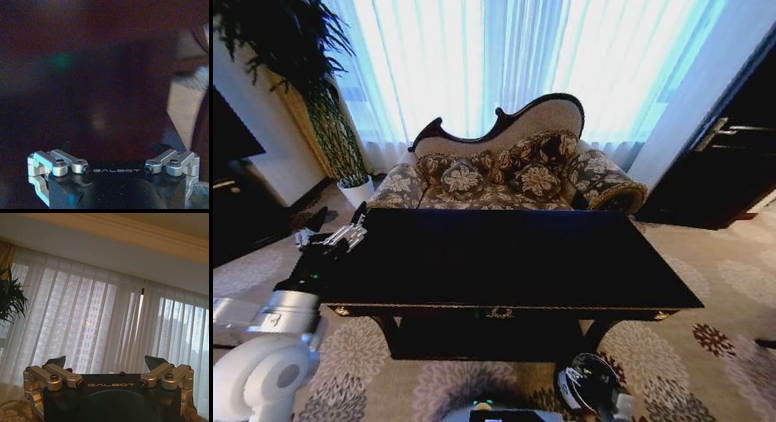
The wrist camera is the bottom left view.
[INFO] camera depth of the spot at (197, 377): 227.5 centimeters
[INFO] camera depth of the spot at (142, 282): 265.1 centimeters
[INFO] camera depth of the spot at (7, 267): 213.2 centimeters
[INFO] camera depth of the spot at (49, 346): 226.6 centimeters
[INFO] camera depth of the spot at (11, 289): 161.5 centimeters
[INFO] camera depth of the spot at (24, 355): 220.4 centimeters
